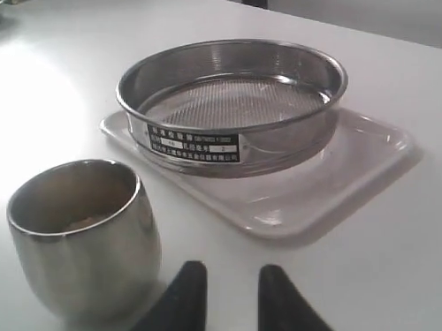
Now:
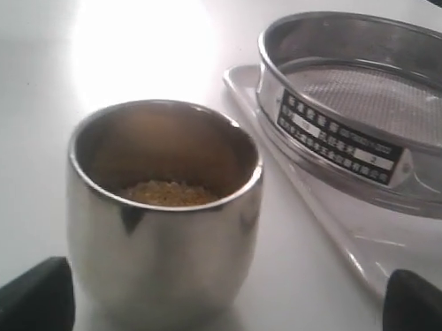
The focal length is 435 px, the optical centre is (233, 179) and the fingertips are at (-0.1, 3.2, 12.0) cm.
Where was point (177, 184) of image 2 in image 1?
[91, 218]
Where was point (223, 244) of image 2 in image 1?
[132, 237]
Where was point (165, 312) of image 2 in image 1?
[113, 298]
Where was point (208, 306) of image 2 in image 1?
[140, 284]
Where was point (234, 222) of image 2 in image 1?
[134, 221]
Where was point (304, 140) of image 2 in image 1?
[175, 153]
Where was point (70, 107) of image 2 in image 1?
out of view
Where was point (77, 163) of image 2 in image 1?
[18, 226]
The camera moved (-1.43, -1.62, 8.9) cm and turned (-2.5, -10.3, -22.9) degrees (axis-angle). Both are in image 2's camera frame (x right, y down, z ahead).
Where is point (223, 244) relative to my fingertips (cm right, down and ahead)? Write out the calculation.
Same point in image 1: (132, 237)
Lens distortion: small
Corrected for the turn = (132, 237) rotated by (2.5, 10.3, 22.9) degrees = (200, 190)
Shift in y = 190 - 244 = -54 px
Pixels from centre = 190 - 179 = 11 px
Depth = (focal length * move down - pixels from centre * move ahead) / shift = (435 * (-1.62) - 11 * 8.9) / (-54) = (-704.7 - 97.9) / (-54) = -802.6 / (-54) = 14.9 cm
Right of the camera = (x - centre x) * depth / focal length = (223 - 233) * 14.9 / 435 = -0.3 cm
Down from the camera = (y - centre y) * depth / focal length = (244 - 179) * 14.9 / 435 = 2.2 cm
Offset = (right, down, depth) - fingertips = (-0.3, 2.2, 14.9) - (-0.1, 3.2, 12.0) = (-0.2, -1.0, 2.9) cm
Between the fingers? no
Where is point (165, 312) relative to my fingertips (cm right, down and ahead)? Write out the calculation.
Same point in image 1: (113, 298)
Lens distortion: small
Corrected for the turn = (113, 298) rotated by (2.5, 10.3, 22.9) degrees = (162, 236)
Shift in y = 236 - 312 = -76 px
Pixels from centre = 236 - 179 = 57 px
Depth = (focal length * move down - pixels from centre * move ahead) / shift = (435 * (-1.62) - 57 * 8.9) / (-76) = (-704.7 - 507.3) / (-76) = -1212 / (-76) = 15.9 cm
Right of the camera = (x - centre x) * depth / focal length = (165 - 233) * 15.9 / 435 = -2.5 cm
Down from the camera = (y - centre y) * depth / focal length = (312 - 179) * 15.9 / 435 = 4.9 cm
Offset = (right, down, depth) - fingertips = (-2.5, 4.9, 15.9) - (-0.1, 3.2, 12.0) = (-2.4, 1.7, 3.9) cm
Between the fingers? no
